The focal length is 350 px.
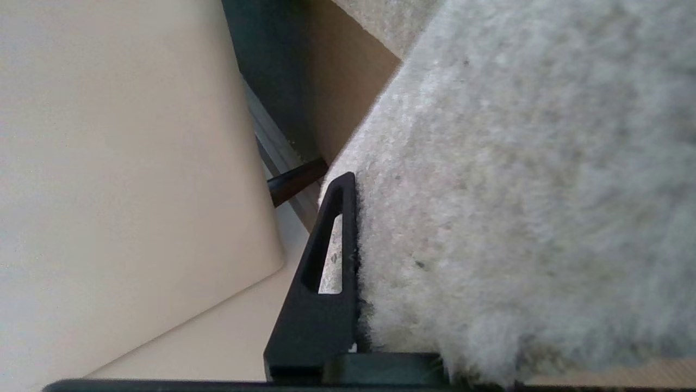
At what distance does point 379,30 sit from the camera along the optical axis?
36.4 cm
